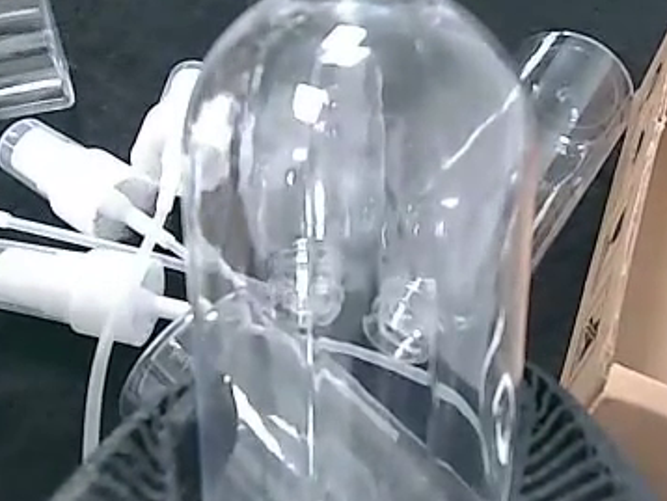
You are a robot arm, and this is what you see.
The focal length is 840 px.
**hey which is further back, the surface at <13, 475> or the surface at <97, 121>**
The surface at <97, 121> is farther.

**Please compute the straight-line distance between the surface at <149, 142> and the surface at <8, 142>. Use meters.**
The distance is about 0.045 m.

**What's the distance from my viewpoint to the surface at <107, 213>? Use meters.**
0.245 m from the camera.

